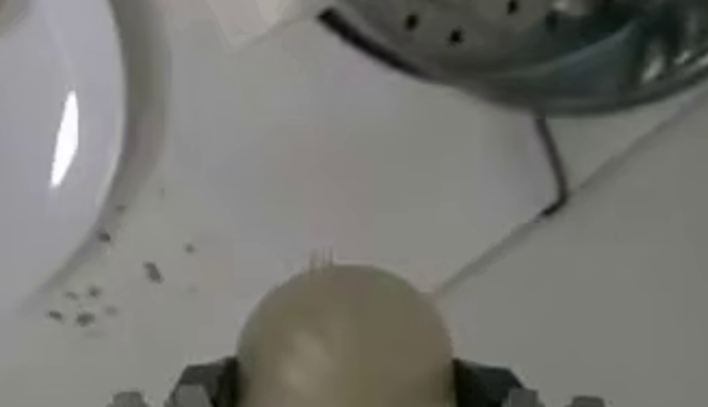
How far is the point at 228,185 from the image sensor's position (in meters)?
0.479

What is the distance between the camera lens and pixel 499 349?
595mm

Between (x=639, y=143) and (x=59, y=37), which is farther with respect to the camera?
(x=639, y=143)

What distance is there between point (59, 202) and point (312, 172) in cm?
16.7

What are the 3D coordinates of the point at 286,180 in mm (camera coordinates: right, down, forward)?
(-47, -15, 492)

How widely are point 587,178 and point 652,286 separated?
131mm

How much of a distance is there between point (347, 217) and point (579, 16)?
0.220m

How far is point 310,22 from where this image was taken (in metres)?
0.466

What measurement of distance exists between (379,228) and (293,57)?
0.141 m

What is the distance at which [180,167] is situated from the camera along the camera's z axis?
464 millimetres

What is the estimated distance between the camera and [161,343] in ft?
1.629

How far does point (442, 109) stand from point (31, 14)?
0.277 meters

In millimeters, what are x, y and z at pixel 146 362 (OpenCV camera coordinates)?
(-147, 112, 497)

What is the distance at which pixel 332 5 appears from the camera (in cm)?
27.0

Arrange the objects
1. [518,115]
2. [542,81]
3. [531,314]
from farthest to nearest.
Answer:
1. [531,314]
2. [518,115]
3. [542,81]

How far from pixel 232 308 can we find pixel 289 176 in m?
0.103

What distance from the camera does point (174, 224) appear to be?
47.3 centimetres

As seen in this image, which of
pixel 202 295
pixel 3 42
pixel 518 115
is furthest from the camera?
pixel 518 115

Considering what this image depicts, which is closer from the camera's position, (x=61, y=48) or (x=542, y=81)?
(x=542, y=81)

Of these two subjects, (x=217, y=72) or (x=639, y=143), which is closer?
(x=217, y=72)

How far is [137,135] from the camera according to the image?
447 mm

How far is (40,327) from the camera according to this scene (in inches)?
18.23

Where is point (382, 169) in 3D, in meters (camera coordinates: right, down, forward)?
(0.019, -0.024, 0.515)
